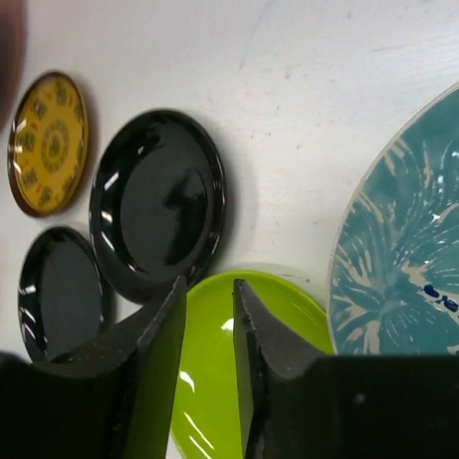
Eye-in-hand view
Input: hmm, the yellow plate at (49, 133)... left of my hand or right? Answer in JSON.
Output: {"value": "left"}
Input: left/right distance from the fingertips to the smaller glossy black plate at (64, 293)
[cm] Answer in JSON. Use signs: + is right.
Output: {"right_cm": -15.4}
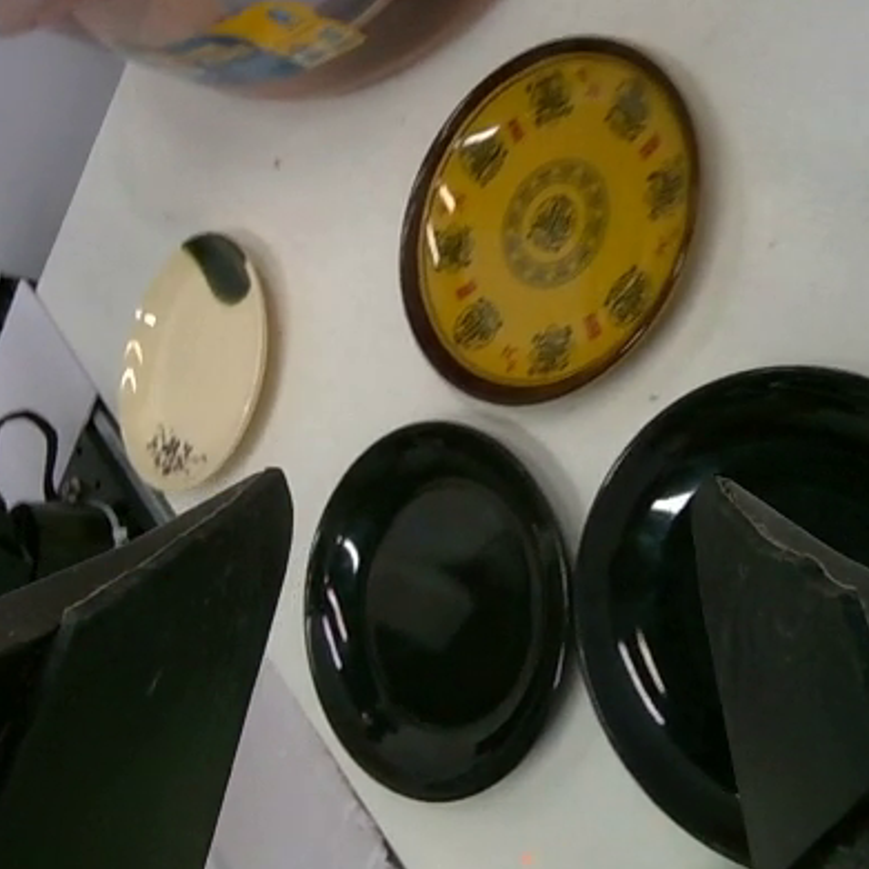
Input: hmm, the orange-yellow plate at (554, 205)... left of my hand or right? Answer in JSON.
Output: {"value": "right"}
